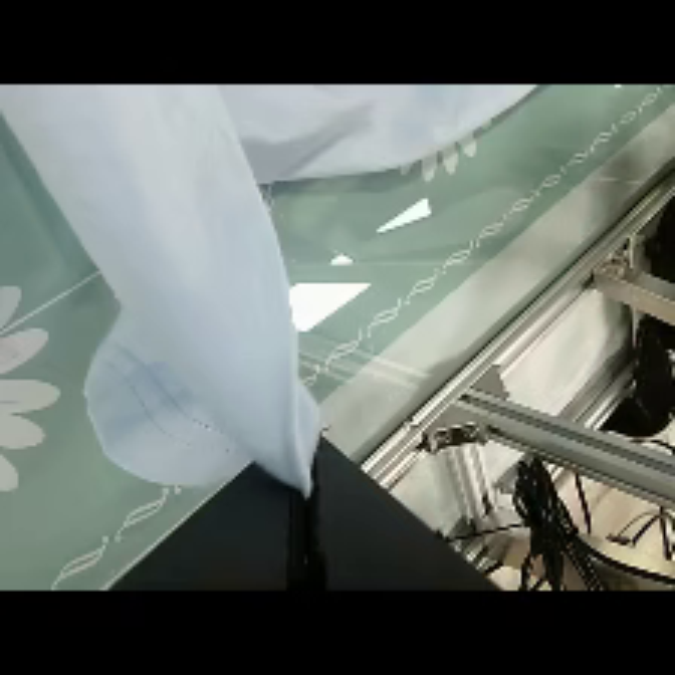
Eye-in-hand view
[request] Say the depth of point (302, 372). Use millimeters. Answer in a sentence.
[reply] From the lens, point (302, 372) is about 388 mm away.
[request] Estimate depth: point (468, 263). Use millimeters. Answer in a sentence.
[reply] In camera coordinates, point (468, 263) has a depth of 462 mm.
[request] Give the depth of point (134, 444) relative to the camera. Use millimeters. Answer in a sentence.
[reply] The estimated depth of point (134, 444) from the camera is 327 mm.
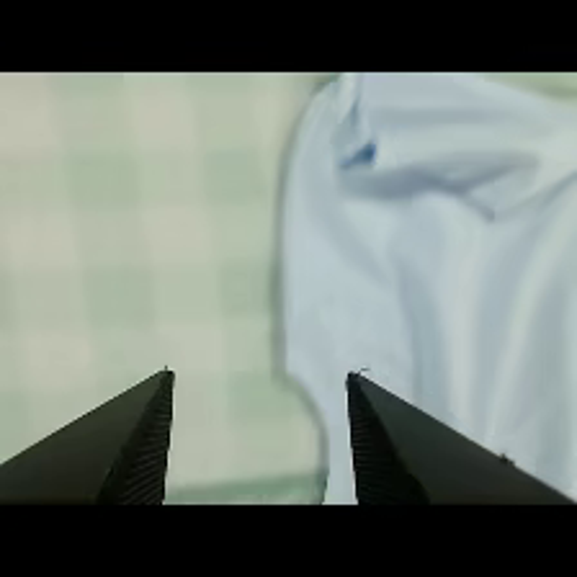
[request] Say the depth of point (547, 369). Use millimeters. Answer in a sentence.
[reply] From the lens, point (547, 369) is about 445 mm away.
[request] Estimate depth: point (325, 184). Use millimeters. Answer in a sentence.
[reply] In camera coordinates, point (325, 184) has a depth of 390 mm.
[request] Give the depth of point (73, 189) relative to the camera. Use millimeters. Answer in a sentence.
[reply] The estimated depth of point (73, 189) from the camera is 350 mm.
